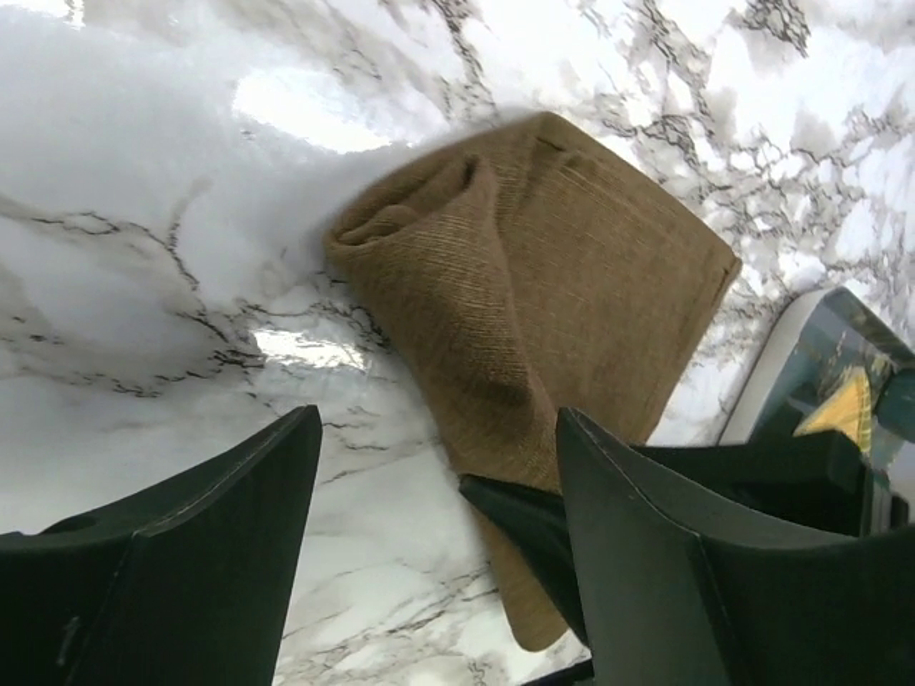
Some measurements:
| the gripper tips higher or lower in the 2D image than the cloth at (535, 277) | lower |
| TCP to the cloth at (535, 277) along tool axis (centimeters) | 7.5 |
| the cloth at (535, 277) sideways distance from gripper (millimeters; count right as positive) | 34 |
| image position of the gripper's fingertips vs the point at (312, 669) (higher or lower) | higher |
